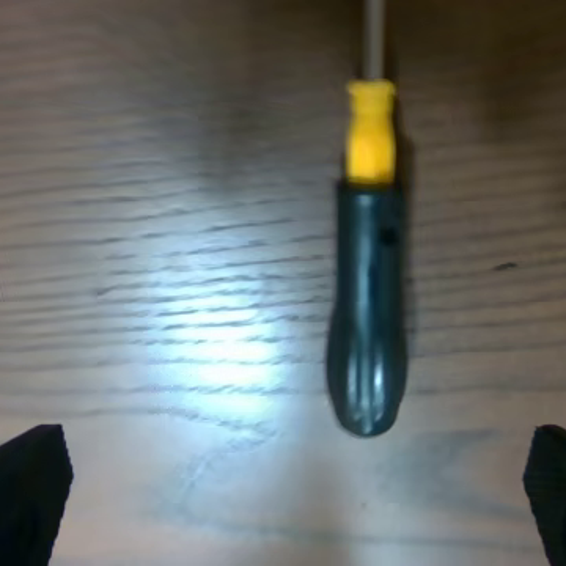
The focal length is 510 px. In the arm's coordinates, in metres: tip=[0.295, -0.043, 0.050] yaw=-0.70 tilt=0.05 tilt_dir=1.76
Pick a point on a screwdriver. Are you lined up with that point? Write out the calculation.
Screwdriver: at (367, 340)
Spot straight below the gripper: (303, 311)
Error right in the image: about 0.017 m
Error up in the image: about 0.000 m
Image right, in the arm's axes = (cos(yaw), sin(yaw)) = (cos(-0.70), sin(-0.70)) = (0.765, -0.644)
Image up, in the arm's axes = (-sin(yaw), cos(yaw)) = (0.644, 0.765)
Move = error right * image right + error up * image up = 0.017 * (0.765, -0.644) + 0.000 * (0.644, 0.765) = (0.013, -0.011) m
Target = tip + move = (0.295, -0.043) + (0.013, -0.011) = (0.308, -0.054) m
Distance to move = sqrt(0.013^2 + (-0.011)^2) = 0.017 m
Lined up (within 0.02 m)? 0.017 < 0.02, so yes
